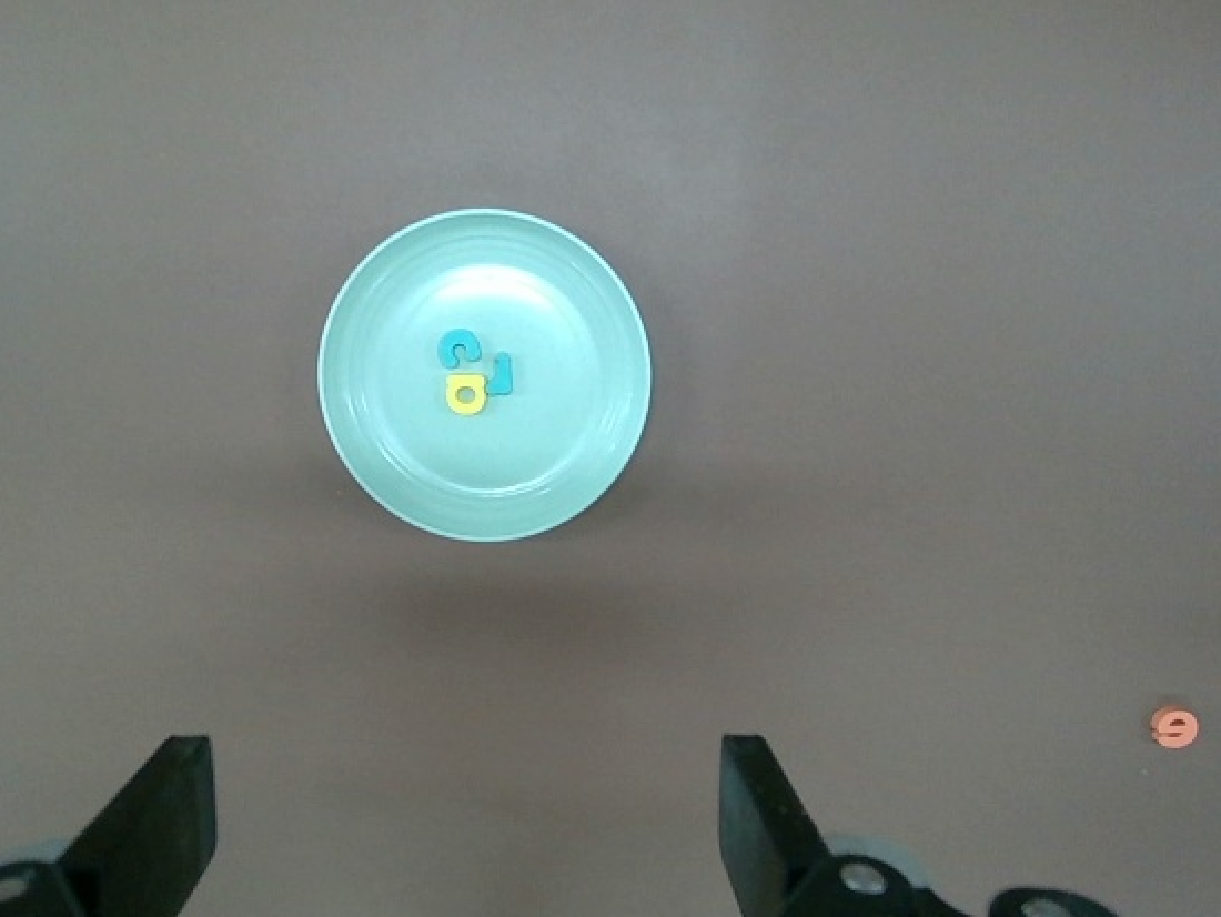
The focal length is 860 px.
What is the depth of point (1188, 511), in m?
0.539
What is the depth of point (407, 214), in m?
0.522
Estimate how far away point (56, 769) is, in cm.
57.9
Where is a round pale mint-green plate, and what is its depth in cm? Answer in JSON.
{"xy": [485, 298], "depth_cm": 52.3}
